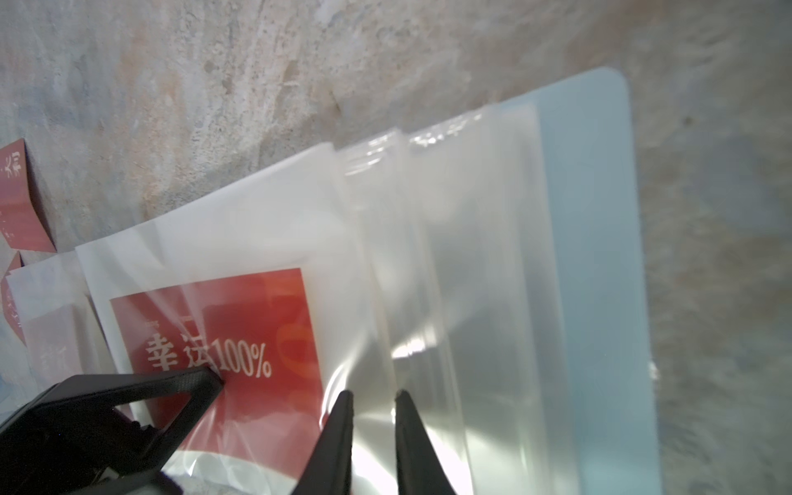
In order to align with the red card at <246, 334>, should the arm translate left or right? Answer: left
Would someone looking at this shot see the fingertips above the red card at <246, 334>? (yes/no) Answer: no
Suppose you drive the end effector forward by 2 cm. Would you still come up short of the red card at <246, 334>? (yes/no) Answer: yes
